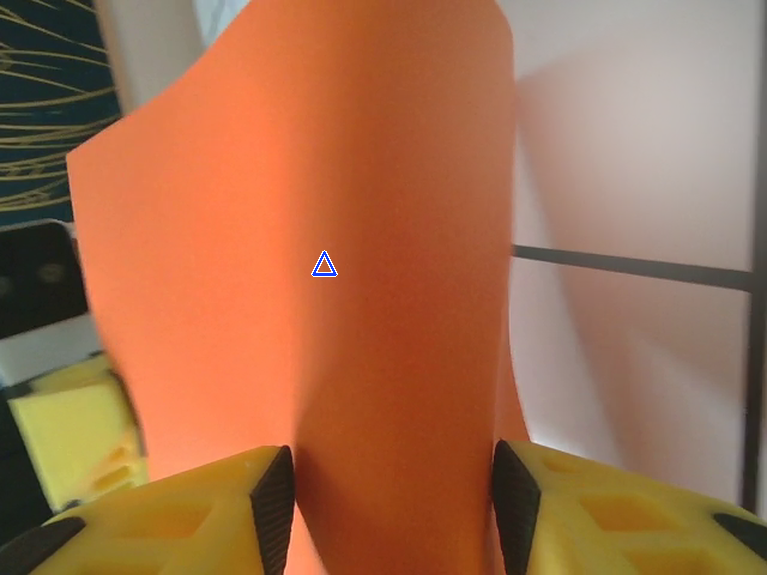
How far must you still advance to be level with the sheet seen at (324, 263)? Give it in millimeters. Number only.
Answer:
11
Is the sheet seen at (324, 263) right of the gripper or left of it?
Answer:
left
